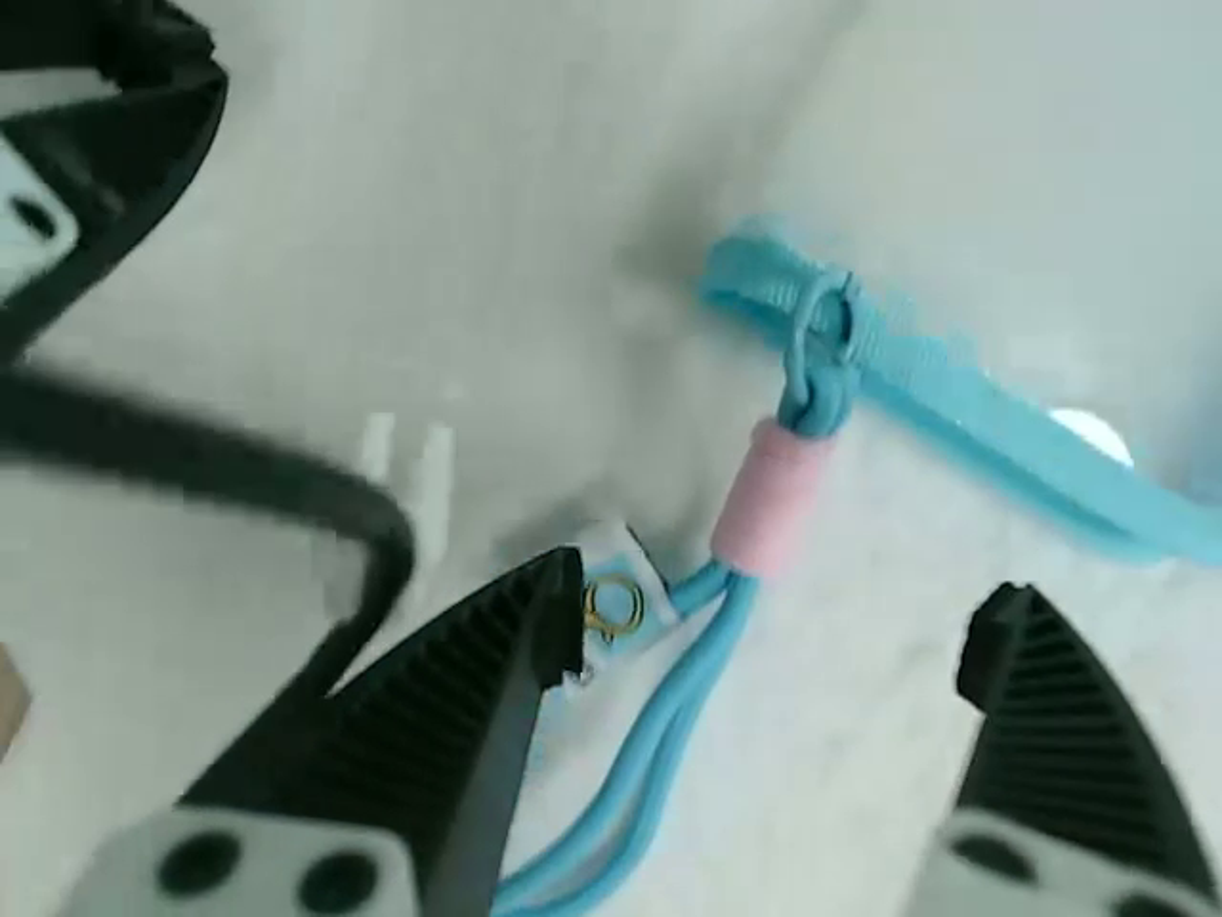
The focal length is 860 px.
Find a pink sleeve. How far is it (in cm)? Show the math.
Location: (762, 522)
Edge pixels: (740, 571), (795, 436)
Size in the image = √((795 - 740)² + (571 - 436)²) = 146 px
Actual size ≈ 2.9 cm
Distance from the camera = focal length · actual size / size in the image = 860 · 2.9 / 146 = 17.1 cm
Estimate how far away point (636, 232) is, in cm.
17.6
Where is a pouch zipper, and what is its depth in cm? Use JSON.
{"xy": [823, 321], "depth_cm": 16.4}
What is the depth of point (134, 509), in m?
0.172
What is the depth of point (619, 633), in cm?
17.0
